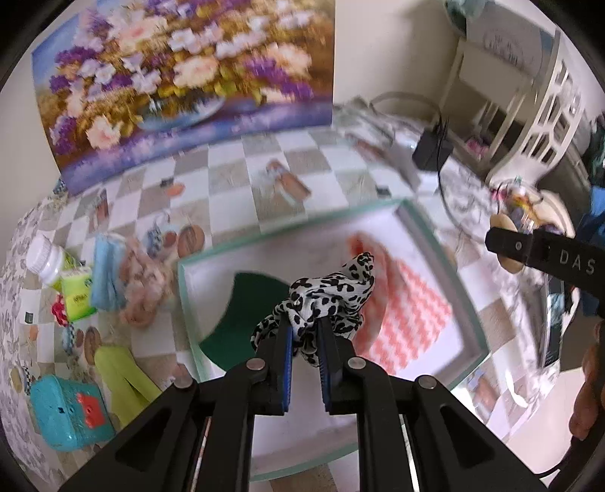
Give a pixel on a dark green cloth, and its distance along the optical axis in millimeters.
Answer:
(242,314), 202 millimeters

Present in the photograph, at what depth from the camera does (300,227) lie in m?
0.262

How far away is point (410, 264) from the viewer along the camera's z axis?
0.270m

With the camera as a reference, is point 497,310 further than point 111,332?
Yes

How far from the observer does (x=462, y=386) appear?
0.659 feet

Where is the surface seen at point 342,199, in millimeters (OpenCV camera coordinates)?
(56, -84, 312)

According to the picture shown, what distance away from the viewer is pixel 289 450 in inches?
6.69

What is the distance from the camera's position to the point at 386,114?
0.473 meters

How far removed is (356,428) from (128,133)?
555 mm

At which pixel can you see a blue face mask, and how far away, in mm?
(108, 276), 198 mm

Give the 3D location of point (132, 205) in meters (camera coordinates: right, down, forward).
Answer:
(-0.275, -0.089, 0.297)

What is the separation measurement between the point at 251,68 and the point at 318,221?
0.297 meters

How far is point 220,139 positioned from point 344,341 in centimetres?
41.3

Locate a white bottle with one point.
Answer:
(47,257)

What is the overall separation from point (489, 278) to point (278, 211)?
32.6 centimetres

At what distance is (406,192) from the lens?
0.335 metres

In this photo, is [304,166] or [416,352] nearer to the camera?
[416,352]

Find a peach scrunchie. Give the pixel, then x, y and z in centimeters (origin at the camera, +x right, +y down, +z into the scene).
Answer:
[142,291], at (-17.6, 3.5, 21.2)

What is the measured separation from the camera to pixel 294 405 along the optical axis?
0.632ft

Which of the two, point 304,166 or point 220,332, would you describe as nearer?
point 220,332

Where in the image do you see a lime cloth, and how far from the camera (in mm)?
(121,375), 172 mm

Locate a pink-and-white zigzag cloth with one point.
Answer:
[408,318]

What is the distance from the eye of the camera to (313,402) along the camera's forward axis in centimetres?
19.5
